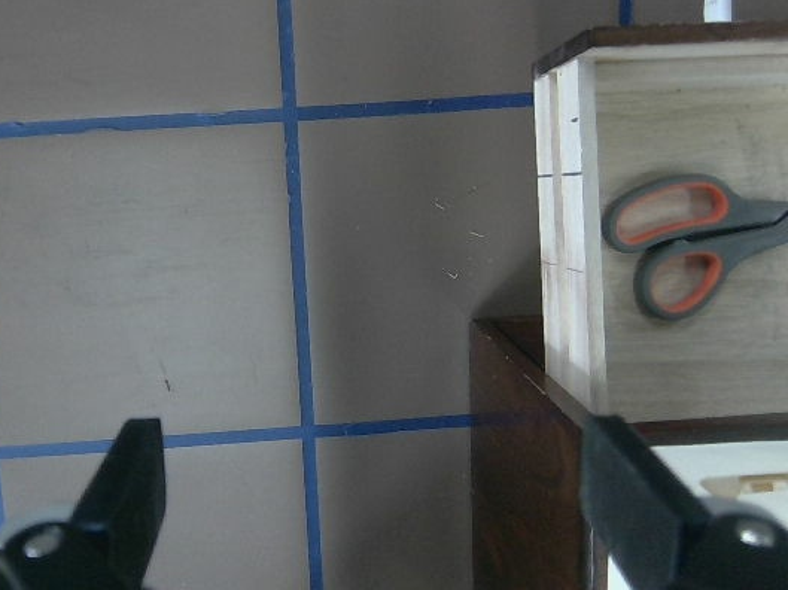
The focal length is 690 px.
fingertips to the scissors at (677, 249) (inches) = 12.3
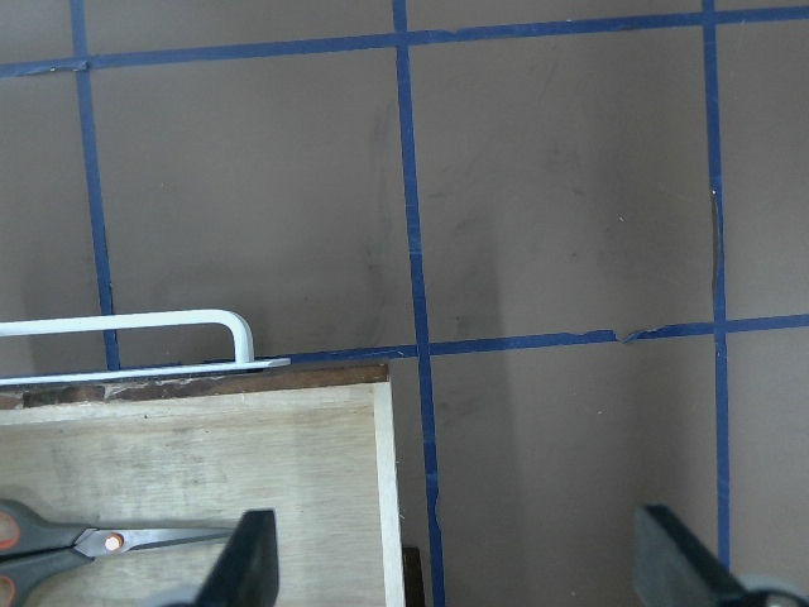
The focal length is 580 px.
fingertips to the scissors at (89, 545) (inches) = 11.5
